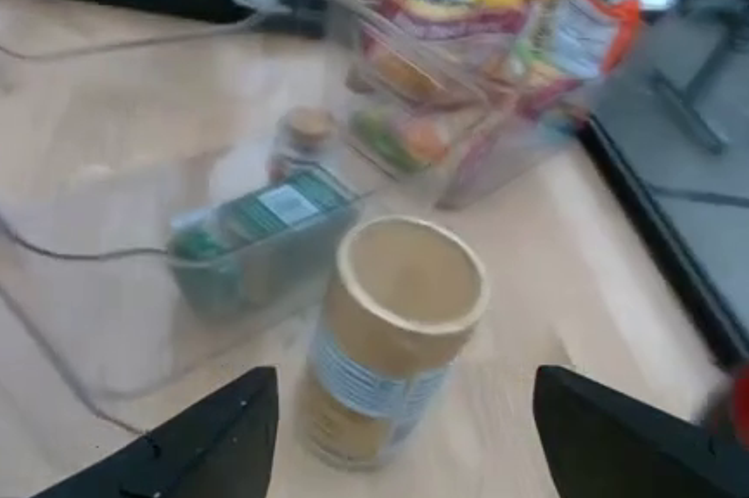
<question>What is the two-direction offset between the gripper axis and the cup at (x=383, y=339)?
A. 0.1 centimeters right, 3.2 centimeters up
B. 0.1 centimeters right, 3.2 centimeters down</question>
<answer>B</answer>
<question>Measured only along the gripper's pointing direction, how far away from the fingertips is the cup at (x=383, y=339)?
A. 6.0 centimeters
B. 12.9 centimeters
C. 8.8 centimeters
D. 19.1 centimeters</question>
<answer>C</answer>
